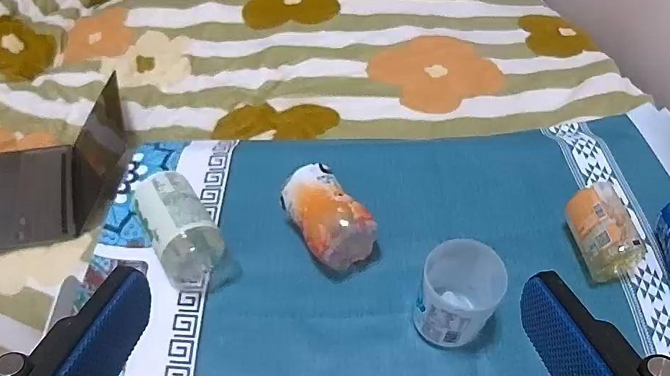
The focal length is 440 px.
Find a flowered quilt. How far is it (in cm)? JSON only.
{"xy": [363, 54], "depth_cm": 99.0}
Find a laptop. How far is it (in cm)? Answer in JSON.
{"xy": [39, 196], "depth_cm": 69.6}
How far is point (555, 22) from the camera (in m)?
1.096
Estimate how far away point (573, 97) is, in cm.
83.4
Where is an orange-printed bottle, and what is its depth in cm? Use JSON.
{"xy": [339, 228], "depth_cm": 35.8}
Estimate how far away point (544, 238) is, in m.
0.402
